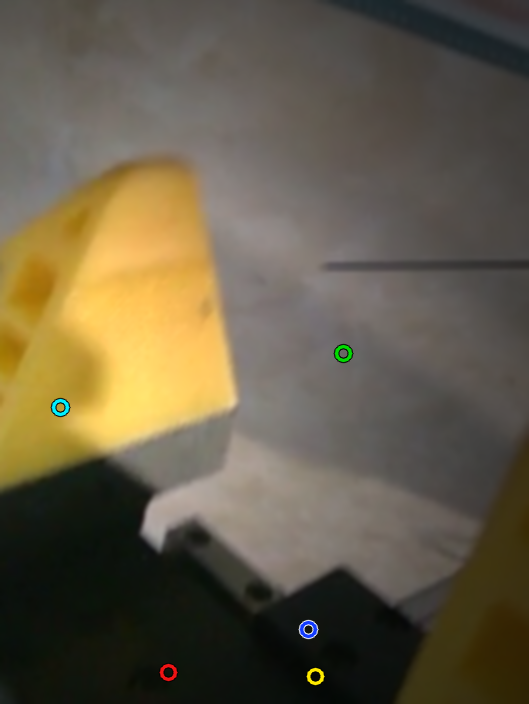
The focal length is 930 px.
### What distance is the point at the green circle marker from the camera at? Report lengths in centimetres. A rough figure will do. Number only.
37

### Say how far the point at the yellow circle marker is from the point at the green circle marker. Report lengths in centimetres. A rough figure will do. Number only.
21

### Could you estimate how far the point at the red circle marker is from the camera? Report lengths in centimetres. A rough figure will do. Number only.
16

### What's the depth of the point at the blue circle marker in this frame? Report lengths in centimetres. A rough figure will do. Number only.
17

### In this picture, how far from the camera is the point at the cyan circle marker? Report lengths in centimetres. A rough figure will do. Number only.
16

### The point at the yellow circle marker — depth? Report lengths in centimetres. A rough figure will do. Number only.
17

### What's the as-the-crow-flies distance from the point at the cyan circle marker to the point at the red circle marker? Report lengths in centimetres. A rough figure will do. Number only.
5

